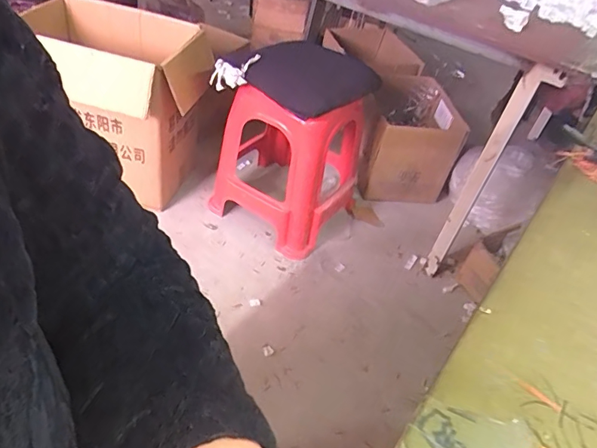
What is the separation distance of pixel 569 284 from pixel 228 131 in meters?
1.134

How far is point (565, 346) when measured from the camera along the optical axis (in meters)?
0.380

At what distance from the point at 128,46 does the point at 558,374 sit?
58.79 inches

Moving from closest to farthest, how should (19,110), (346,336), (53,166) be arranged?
(19,110), (53,166), (346,336)

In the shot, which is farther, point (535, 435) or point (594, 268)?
point (594, 268)

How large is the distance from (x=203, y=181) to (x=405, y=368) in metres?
0.840

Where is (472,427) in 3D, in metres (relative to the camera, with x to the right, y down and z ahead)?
(0.113, 0.133, 0.321)

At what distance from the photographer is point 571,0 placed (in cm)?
116.8

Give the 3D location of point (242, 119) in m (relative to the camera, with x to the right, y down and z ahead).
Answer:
(-0.161, -0.301, 1.354)

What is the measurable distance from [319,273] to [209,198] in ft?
1.447

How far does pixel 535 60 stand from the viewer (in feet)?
3.297

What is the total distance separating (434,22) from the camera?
3.601 feet

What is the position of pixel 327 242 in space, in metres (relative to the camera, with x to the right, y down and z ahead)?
(0.090, 0.058, 1.530)

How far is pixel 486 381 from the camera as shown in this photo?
0.346 meters

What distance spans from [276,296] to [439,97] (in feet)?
3.123

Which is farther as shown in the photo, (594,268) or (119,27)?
(119,27)

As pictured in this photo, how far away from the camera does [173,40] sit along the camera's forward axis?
4.708 ft

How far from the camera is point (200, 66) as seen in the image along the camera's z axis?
4.673 feet

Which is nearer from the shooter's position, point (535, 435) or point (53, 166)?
point (53, 166)

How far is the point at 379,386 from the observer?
119.0cm

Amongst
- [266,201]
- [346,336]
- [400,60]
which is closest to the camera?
[346,336]

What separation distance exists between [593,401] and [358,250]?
117.8 centimetres

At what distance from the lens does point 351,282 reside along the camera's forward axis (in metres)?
1.436
